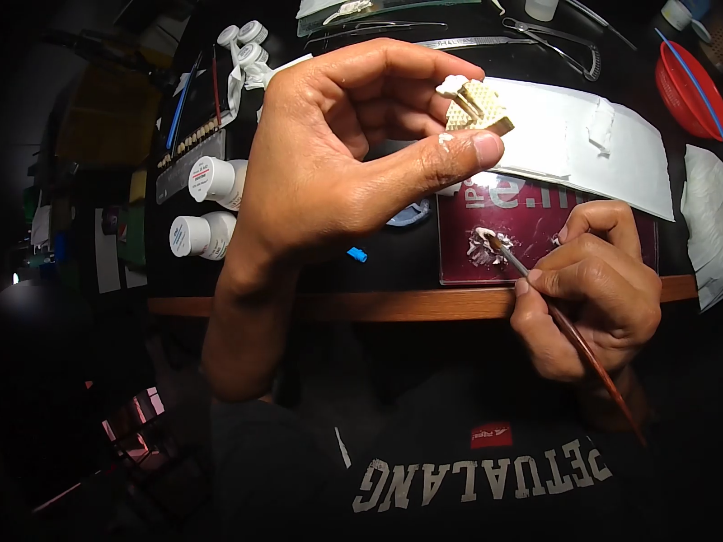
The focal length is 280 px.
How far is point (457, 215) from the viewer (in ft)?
0.625

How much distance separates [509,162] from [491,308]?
10.9cm

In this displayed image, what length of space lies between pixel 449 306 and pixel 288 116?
0.166 m

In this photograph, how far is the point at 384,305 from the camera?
0.215 meters

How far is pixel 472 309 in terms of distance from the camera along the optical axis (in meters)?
0.193

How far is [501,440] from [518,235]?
0.223m

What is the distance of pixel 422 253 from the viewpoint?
0.204m

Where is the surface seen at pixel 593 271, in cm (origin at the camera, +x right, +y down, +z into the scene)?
(10.7, -0.1, 9.5)

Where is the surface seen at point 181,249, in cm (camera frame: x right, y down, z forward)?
(-16.0, -2.0, 20.8)

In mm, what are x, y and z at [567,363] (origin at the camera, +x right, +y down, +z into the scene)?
(114, 51, 117)

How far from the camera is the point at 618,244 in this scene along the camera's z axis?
107 mm

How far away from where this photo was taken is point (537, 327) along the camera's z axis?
0.125 meters

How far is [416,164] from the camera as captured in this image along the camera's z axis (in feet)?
0.294

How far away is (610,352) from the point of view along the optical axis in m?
0.097

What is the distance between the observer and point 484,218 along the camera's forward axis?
180mm
